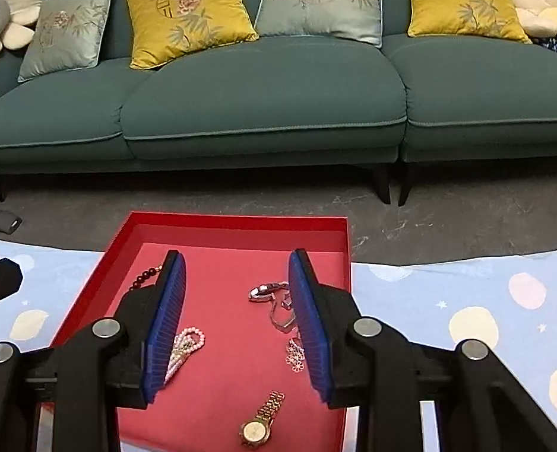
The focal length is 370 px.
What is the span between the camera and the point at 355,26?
0.977 m

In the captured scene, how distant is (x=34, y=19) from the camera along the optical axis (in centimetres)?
112.6

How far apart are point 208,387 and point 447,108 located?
29.46 inches

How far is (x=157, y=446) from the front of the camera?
8.12 inches

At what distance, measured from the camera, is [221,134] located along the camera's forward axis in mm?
816

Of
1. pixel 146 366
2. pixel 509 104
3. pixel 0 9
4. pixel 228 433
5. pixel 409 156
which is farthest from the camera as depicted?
pixel 0 9

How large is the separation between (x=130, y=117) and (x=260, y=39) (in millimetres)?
494

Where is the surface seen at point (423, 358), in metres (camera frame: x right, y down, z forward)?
(0.034, 0.031, 0.076)

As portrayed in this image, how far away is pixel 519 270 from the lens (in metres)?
0.332

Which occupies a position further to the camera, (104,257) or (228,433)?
(104,257)

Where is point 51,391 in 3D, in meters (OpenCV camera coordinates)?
(-0.046, 0.038, 0.061)

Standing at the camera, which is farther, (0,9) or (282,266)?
(0,9)

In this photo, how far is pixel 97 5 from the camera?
104.2cm

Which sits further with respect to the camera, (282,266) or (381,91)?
(381,91)

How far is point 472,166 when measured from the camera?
43.60 inches

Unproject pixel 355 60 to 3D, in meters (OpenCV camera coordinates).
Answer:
(0.210, -0.416, 0.859)

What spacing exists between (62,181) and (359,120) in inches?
45.26

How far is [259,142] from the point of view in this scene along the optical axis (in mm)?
822

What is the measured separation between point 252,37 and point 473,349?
1.159 meters

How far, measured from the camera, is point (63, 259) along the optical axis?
0.404 meters

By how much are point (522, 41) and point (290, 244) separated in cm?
106.6

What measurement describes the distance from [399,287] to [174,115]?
680 mm

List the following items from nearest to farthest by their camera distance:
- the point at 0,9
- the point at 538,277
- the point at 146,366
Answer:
the point at 146,366 < the point at 538,277 < the point at 0,9
